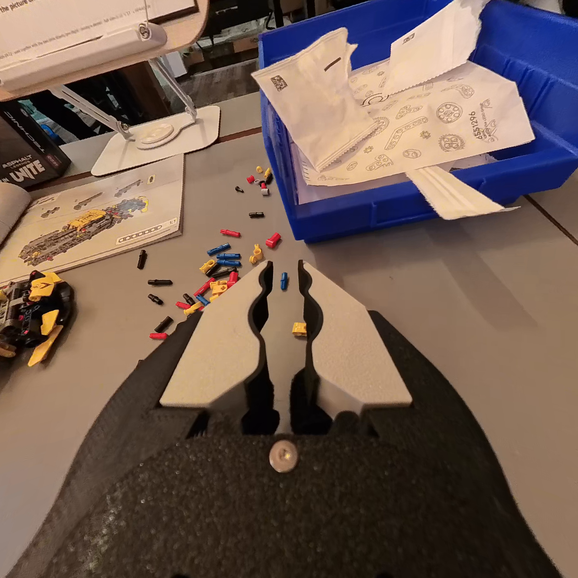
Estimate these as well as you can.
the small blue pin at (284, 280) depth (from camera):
21 cm
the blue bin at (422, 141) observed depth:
19 cm
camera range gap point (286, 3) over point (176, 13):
234 cm
